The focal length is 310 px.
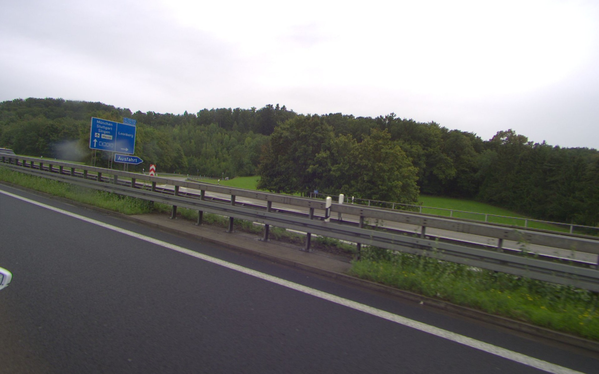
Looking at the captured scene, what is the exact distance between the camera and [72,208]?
35.3ft

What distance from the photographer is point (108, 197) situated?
39.3 ft

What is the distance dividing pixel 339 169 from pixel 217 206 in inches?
856

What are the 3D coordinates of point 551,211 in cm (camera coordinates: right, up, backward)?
(6203, -389, -7614)

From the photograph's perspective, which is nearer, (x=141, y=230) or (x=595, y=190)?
(x=141, y=230)

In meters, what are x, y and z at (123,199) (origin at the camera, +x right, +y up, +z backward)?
(-6.71, -0.16, -11.65)

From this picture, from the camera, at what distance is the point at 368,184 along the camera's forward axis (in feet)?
90.2

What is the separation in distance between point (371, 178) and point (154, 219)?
67.9ft

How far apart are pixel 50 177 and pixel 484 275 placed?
18357mm

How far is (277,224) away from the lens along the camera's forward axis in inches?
302

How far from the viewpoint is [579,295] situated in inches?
189

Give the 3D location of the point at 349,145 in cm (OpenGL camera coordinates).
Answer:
(490, 484, -3080)

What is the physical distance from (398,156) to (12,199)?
2509cm

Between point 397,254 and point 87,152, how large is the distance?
223 feet

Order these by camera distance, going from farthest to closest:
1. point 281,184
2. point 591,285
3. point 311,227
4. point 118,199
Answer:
point 281,184 → point 118,199 → point 311,227 → point 591,285

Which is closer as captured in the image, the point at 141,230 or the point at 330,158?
the point at 141,230

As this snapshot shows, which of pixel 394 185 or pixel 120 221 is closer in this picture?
pixel 120 221

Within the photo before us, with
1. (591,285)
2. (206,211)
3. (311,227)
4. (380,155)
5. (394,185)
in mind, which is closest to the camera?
(591,285)

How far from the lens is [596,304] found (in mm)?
4701

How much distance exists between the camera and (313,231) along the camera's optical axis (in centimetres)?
716

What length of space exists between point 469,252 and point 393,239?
1.34 meters

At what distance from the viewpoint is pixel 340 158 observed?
99.1 feet

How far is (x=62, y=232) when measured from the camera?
270 inches
